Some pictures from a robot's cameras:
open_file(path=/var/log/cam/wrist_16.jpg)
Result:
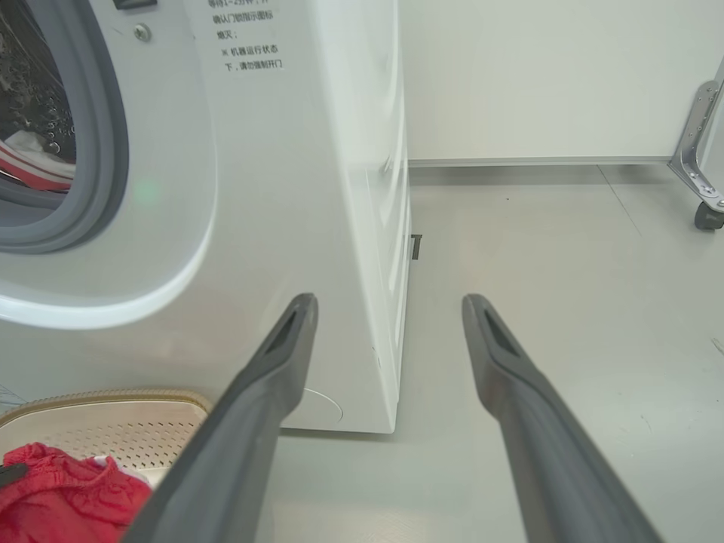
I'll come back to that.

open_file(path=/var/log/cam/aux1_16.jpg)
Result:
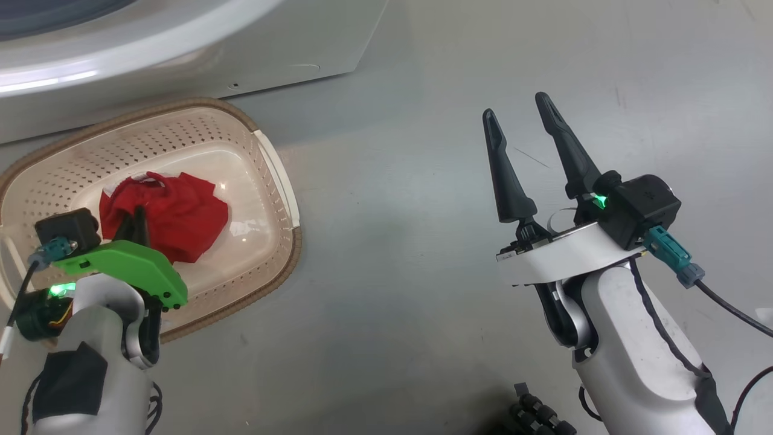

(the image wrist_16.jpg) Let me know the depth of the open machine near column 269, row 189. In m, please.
0.212 m

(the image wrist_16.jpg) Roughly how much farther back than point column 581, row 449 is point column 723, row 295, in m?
0.473 m

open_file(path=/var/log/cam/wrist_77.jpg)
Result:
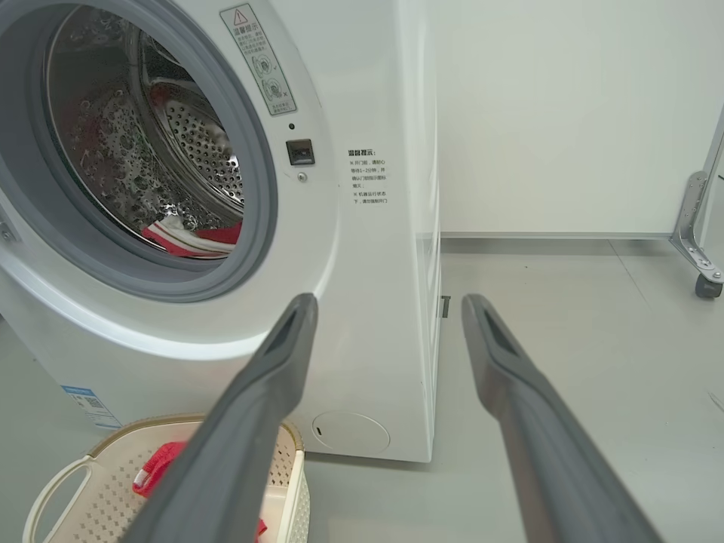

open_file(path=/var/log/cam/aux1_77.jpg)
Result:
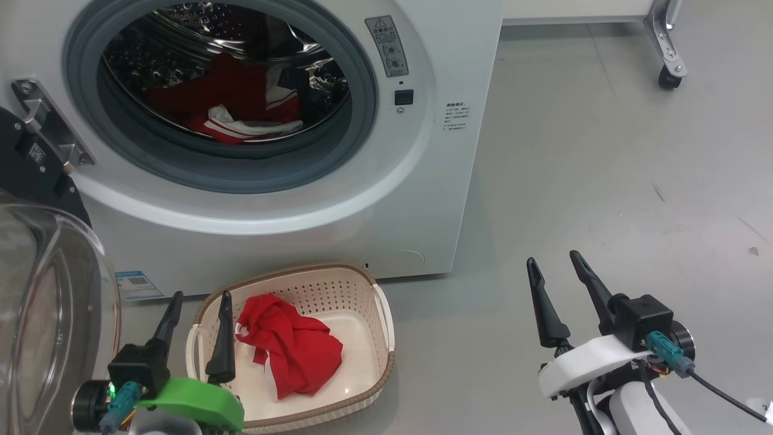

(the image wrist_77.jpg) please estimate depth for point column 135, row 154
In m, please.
0.615 m

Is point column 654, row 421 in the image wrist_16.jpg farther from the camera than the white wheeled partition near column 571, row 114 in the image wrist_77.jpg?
no

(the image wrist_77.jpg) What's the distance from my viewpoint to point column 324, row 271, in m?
0.355 m

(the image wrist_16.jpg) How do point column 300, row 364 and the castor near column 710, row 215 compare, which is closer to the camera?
point column 300, row 364

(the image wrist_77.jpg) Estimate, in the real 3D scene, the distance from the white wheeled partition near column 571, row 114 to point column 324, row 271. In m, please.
0.664 m

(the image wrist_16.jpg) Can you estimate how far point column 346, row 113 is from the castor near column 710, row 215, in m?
0.760 m

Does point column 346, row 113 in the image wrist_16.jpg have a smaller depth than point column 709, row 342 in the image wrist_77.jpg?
yes

